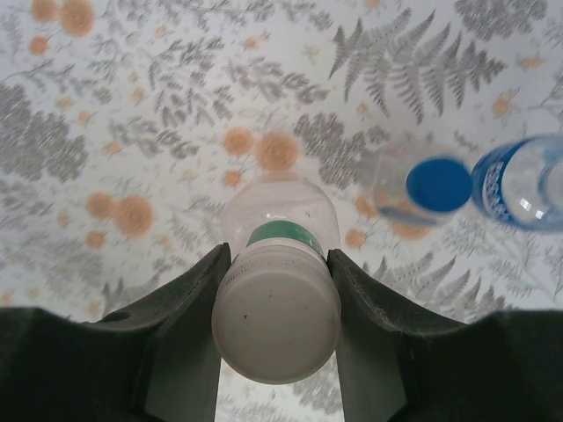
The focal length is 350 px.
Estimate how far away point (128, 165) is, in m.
0.374
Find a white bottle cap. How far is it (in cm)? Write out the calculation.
Location: (275, 320)
Edge pixels: (276, 242), (276, 383)
Apparent span = 383 - 242 = 141 px
Actual span ≈ 4.4 cm
Depth = focal length * actual span / apparent span = 350 * 4.4 / 141 = 10.9 cm
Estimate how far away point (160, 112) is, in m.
0.363
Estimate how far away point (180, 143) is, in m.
0.363
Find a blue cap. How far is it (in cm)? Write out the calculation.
Location: (437, 185)
Edge pixels: (439, 156), (439, 213)
Apparent span = 213 - 156 = 57 px
Actual span ≈ 2.9 cm
Depth = focal length * actual span / apparent span = 350 * 2.9 / 57 = 17.8 cm
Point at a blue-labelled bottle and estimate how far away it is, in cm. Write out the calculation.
Location: (529, 180)
Edge pixels: (517, 142), (517, 227)
Apparent span = 227 - 142 = 85 px
Actual span ≈ 5.3 cm
Depth = focal length * actual span / apparent span = 350 * 5.3 / 85 = 21.8 cm
